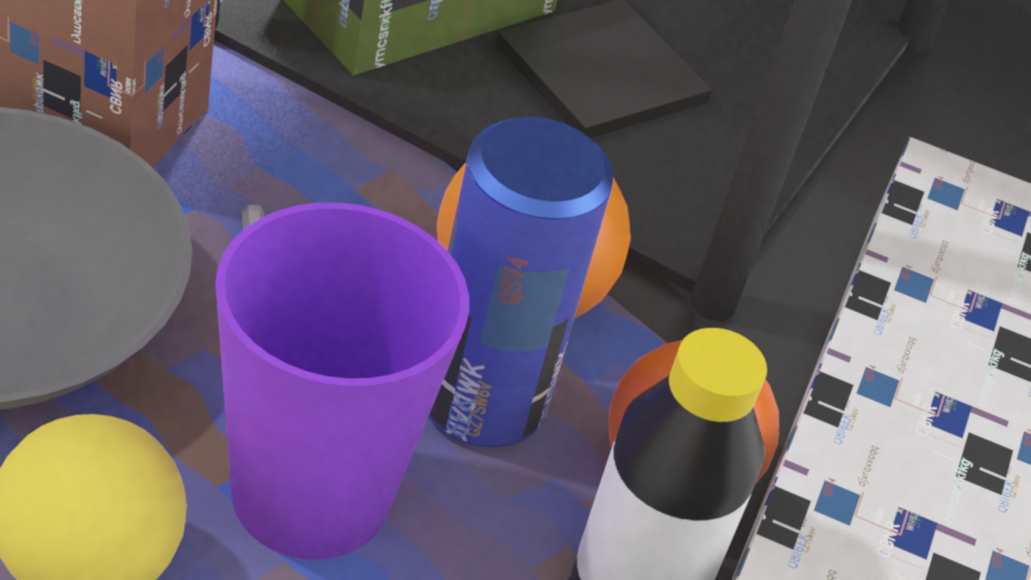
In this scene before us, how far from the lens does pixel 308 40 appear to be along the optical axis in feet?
2.940

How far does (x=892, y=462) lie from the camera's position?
708 millimetres

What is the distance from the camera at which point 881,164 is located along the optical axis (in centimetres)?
91.9

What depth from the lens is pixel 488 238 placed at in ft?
2.191

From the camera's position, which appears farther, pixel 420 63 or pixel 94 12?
pixel 420 63

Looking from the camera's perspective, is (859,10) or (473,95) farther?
(859,10)

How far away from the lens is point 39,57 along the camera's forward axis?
781 millimetres

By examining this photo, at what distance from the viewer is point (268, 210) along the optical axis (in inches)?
32.26

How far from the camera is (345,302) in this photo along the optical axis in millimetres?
690

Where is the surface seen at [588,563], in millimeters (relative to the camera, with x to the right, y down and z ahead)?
(26, 100, 682)

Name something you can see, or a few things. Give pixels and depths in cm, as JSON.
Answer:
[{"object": "can", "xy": [519, 273], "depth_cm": 67.3}, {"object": "cup", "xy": [336, 323], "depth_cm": 69.6}]

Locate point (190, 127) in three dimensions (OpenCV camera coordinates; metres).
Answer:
(-0.147, -0.073, 0.846)

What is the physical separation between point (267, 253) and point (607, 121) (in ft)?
0.865

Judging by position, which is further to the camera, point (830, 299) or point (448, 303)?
point (830, 299)

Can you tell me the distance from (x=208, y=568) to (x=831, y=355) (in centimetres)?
25.6

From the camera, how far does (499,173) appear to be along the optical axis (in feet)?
2.163

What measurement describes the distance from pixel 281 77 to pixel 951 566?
393 mm

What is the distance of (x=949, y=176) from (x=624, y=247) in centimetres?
16.5
